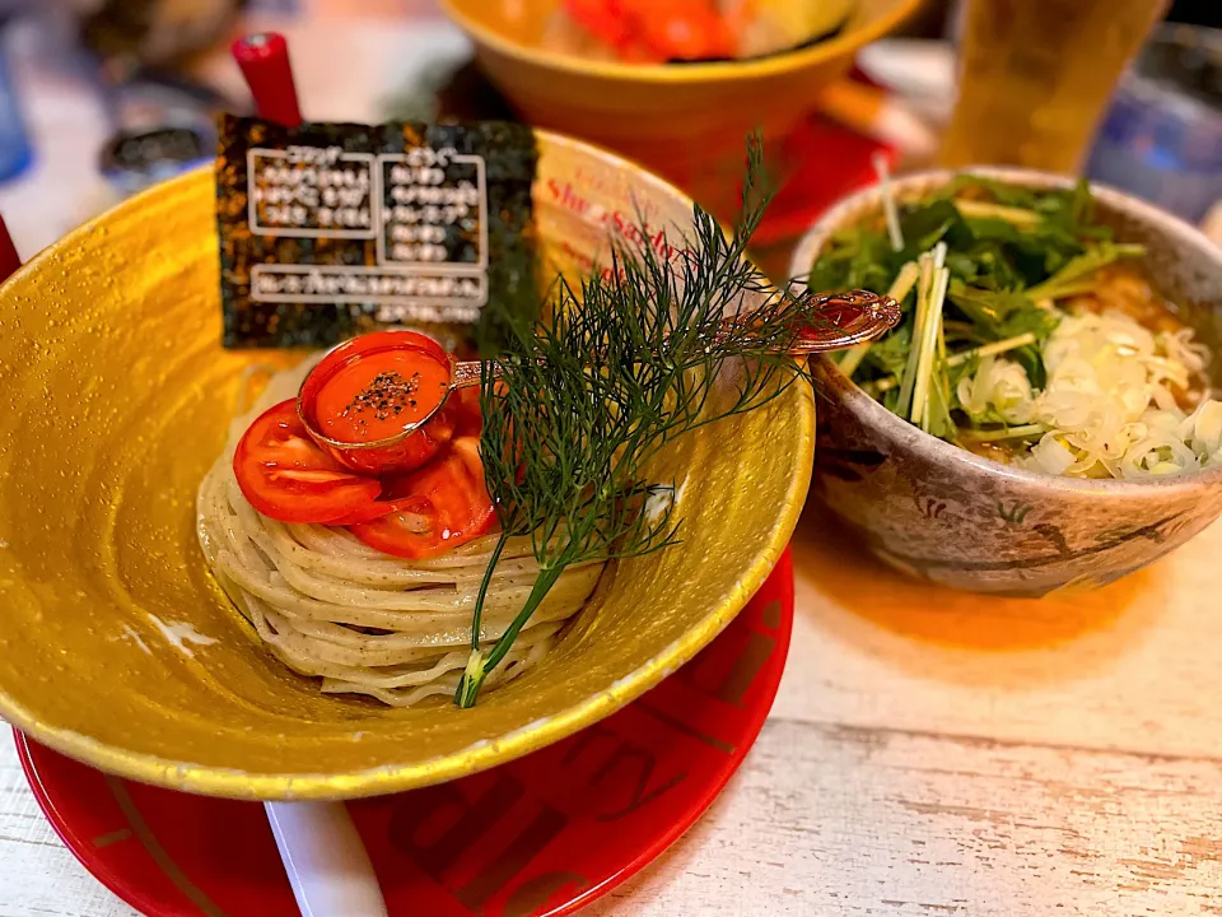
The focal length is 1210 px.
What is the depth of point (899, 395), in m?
0.356
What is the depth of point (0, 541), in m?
0.292
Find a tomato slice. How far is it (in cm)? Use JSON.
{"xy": [298, 474], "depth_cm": 33.3}
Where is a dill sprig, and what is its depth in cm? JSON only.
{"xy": [626, 399], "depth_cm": 32.0}
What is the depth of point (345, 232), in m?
0.381
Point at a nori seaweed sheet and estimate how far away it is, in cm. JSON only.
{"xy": [301, 250], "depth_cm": 38.2}
